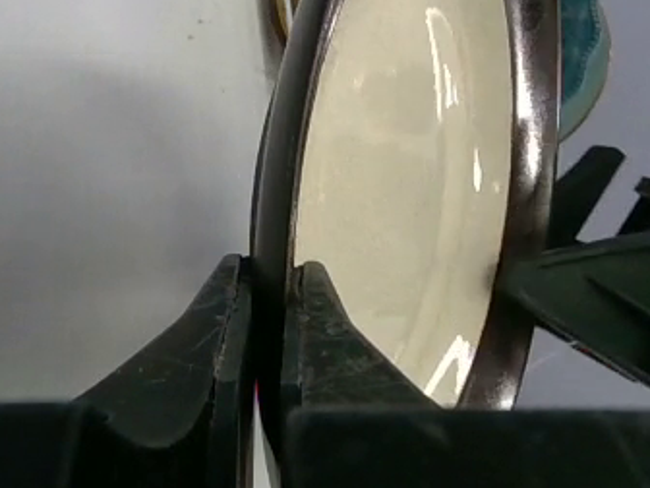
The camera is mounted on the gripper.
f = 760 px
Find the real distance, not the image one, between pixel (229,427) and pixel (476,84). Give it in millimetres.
Looks like 182 millimetres.
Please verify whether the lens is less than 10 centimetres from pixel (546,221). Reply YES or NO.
NO
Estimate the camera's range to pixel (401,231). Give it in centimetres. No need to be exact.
Close to 22 centimetres.
